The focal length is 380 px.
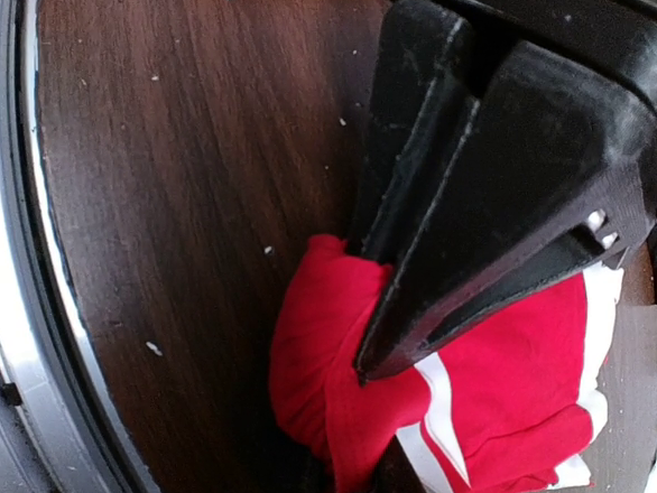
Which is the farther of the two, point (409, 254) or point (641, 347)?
point (641, 347)

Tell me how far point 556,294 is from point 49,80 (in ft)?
0.60

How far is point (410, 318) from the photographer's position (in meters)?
0.07

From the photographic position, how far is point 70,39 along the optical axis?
7.6cm

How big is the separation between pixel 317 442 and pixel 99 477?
56 mm

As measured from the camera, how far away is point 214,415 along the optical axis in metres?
0.09

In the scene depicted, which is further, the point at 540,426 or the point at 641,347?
the point at 641,347

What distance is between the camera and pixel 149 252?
0.08m

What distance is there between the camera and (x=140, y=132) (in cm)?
8.5

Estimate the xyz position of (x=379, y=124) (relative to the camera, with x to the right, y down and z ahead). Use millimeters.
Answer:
(9, -21, 64)

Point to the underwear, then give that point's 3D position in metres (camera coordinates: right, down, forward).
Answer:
[496, 393], at (0.057, 0.051, 0.116)

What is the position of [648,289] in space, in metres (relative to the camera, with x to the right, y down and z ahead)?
(0.299, 0.041, 0.267)

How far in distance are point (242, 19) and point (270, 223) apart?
2.55 inches

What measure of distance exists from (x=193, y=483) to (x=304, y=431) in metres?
0.04

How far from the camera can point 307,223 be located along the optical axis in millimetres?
105

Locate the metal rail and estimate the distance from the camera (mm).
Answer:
(25, 315), 67 mm

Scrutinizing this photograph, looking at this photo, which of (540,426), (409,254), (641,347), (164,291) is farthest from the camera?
(641,347)

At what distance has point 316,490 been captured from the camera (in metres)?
0.07

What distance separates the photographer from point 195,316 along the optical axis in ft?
0.29
